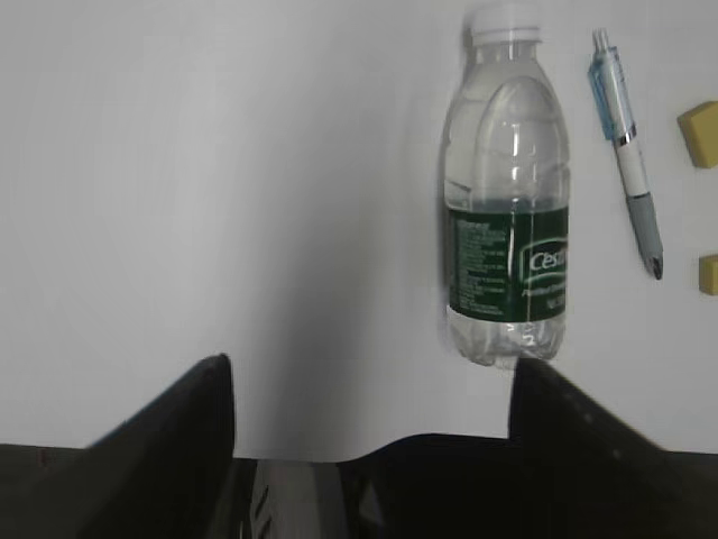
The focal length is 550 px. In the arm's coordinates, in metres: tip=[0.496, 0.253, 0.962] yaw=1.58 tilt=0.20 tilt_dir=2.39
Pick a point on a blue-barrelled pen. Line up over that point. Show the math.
Blue-barrelled pen: pixel (626, 153)
Where the gripper would land: (318, 233)
Gap right in the picture: about 0.168 m
Gap up in the picture: about 0.042 m
Picture right, in the arm's axes = (cos(yaw), sin(yaw)) = (cos(1.58), sin(1.58)) = (-0.009, 1.000)
Picture up, in the arm's axes = (-sin(yaw), cos(yaw)) = (-1.000, -0.009)
Move = gap right * picture right + gap up * picture up = 0.168 * (-0.009, 1.000) + 0.042 * (-1.000, -0.009) = (-0.044, 0.168) m
New position = tip + move = (0.496, 0.253) + (-0.044, 0.168) = (0.452, 0.421) m
Distance to move = sqrt((-0.044)^2 + 0.168^2) = 0.174 m
Already lined up (within 0.02 m)? 0.174 >= 0.02, so no
